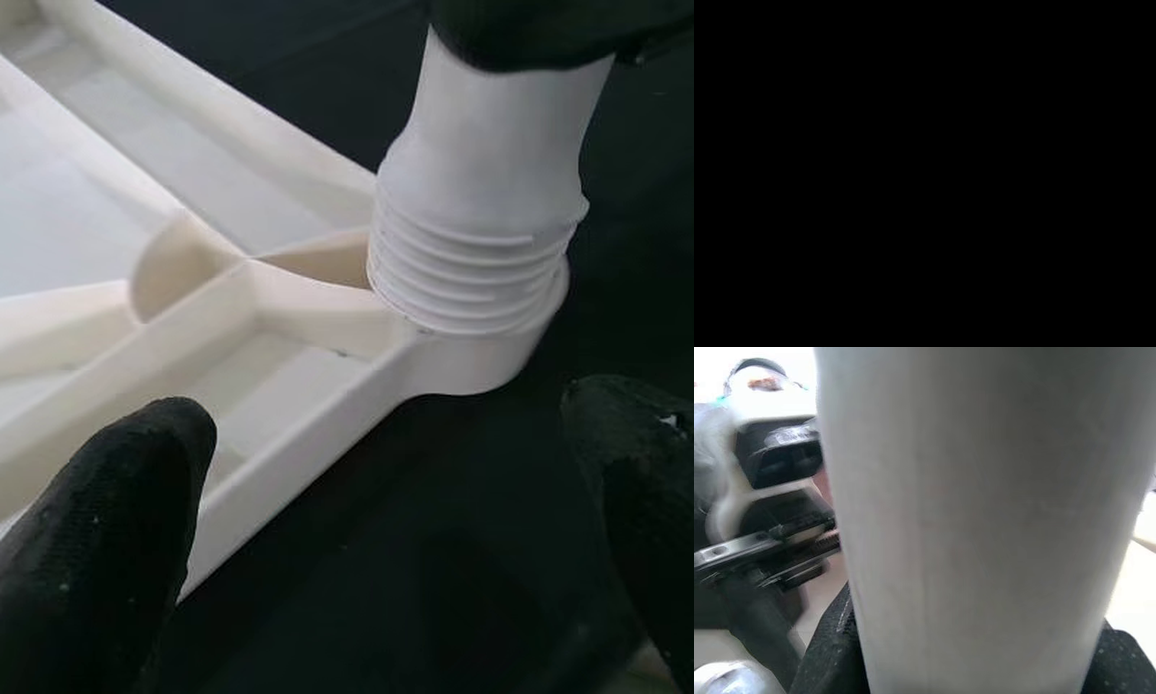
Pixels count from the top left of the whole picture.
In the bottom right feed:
- depth reading for the white shaft at (983, 521): 48 mm.
- depth reading for the point at (1005, 526): 48 mm.
- depth of the point at (1036, 442): 43 mm.
- spatial distance the white shaft at (983, 521) to the point at (1036, 442): 14 mm.
- the point at (1106, 414) distance from viewpoint: 43 mm.
